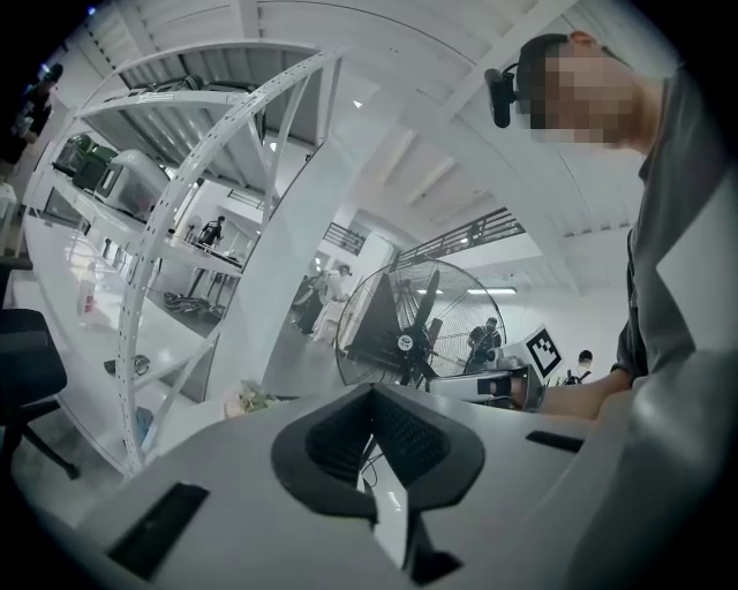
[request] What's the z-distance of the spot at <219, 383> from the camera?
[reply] Estimated at 61.3 centimeters.
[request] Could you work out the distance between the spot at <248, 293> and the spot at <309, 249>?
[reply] About 33.4 centimeters.
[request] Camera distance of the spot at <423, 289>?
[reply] Looks like 76.3 centimeters.
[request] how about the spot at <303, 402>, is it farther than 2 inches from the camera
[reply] yes
